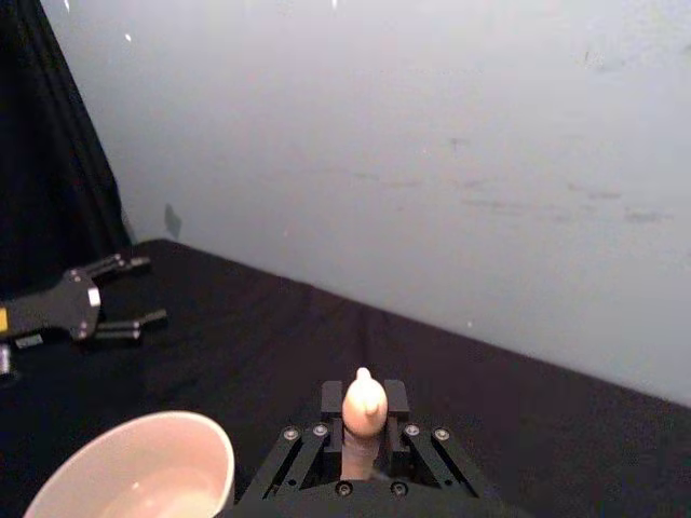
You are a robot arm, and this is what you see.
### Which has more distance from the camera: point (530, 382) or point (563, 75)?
Point (530, 382).

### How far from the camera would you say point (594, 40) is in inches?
12.1 inches.

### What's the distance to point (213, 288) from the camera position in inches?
25.8 inches.

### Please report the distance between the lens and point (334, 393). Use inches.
5.9 inches.

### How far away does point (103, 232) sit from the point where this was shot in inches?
37.2 inches.

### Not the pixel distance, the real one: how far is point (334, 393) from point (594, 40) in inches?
12.6 inches.

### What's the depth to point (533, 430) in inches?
14.1 inches.

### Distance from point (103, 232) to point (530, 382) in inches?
36.0 inches.

